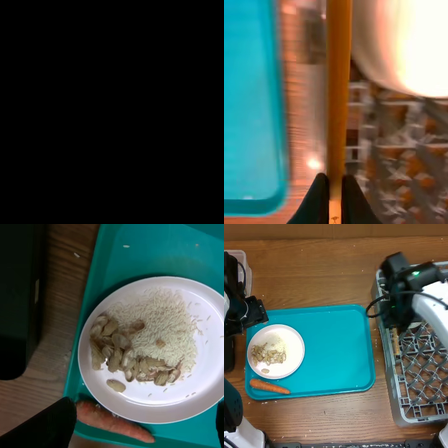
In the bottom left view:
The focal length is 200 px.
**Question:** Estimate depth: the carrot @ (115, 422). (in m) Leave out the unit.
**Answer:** 0.272

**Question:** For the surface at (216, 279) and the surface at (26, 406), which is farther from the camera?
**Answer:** surface at (26, 406)

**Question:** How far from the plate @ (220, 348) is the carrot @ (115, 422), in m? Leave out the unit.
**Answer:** 0.167

